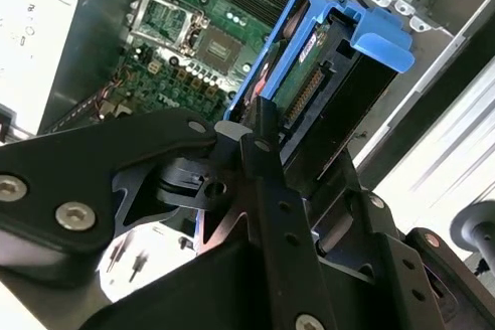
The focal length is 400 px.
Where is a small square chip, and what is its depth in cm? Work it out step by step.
Pixel: (219, 49)
Endpoints: (201, 41), (235, 60)
Apparent size = sqrt((235 - 201)^2 + (60 - 41)^2) = 39 px
Physical size ≈ 4.1 cm
Depth = focal length * physical size / apparent size = 400 * 4.1 / 39 = 42.1 cm
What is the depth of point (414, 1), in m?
0.398
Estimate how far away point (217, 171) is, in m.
0.114
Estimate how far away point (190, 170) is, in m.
0.109
